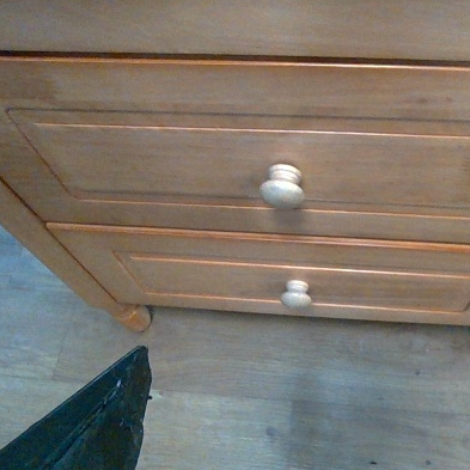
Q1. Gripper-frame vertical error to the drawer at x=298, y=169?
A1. 0.9 inches down.

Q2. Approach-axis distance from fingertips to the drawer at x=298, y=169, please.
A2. Approximately 6.9 inches.

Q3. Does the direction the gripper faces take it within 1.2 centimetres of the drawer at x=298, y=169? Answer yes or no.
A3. No.

